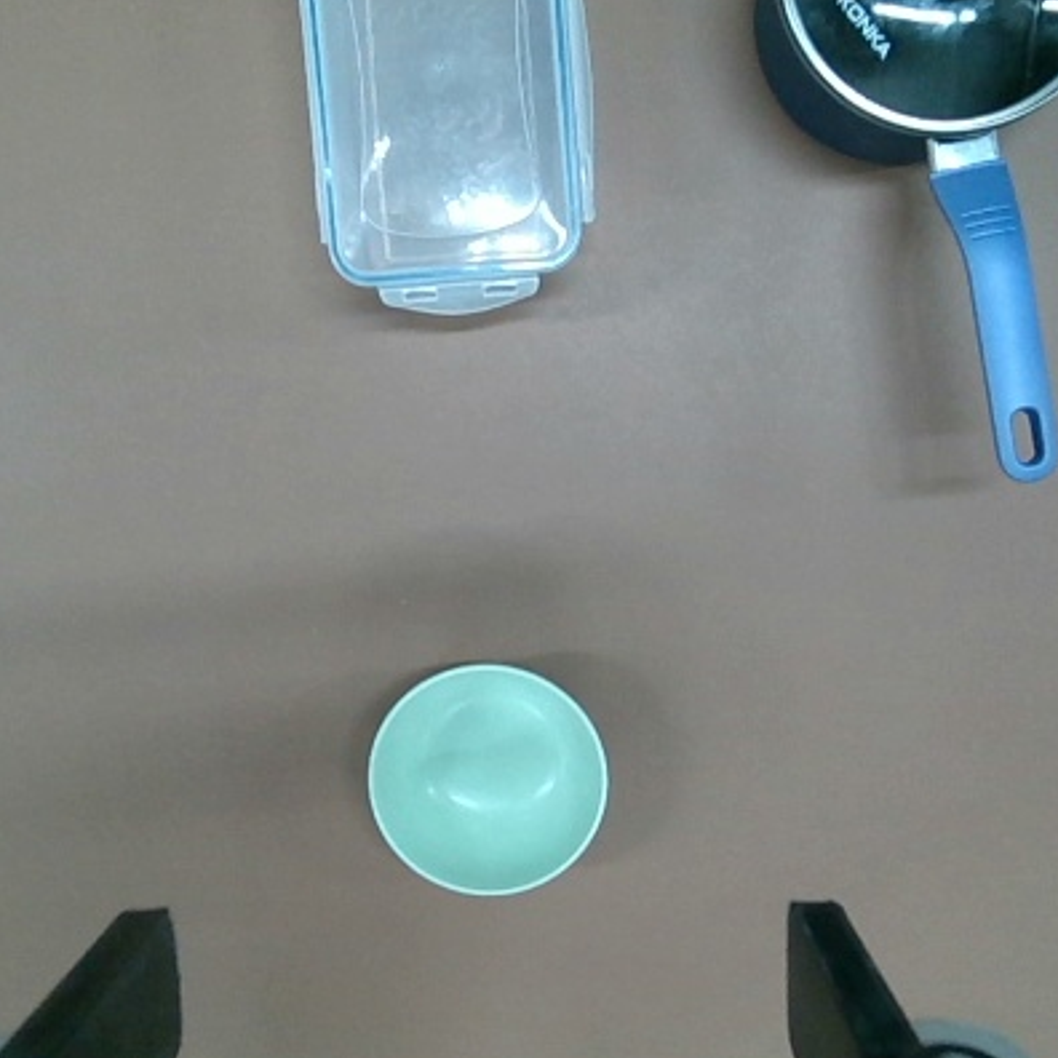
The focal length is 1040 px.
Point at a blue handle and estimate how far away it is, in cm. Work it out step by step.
Position in the image: (981, 207)
Opposite edges: (968, 165), (1043, 477)
Size in pixels = √((1043 − 968)² + (477 − 165)²) = 321 px
Actual size ≈ 15.8 cm
Distance = focal length × actual size ÷ size in pixels = 1040 × 15.8 ÷ 321 = 51.2 cm
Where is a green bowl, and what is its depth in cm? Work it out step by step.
Position in the image: (487, 781)
Opposite edges: (370, 780), (605, 780)
Size in pixels = 605 − 370 = 235 px
Actual size ≈ 13.5 cm
Distance = focal length × actual size ÷ size in pixels = 1040 × 13.5 ÷ 235 = 59.7 cm
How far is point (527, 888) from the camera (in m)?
0.592
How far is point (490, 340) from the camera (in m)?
0.598
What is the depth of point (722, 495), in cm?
60.8
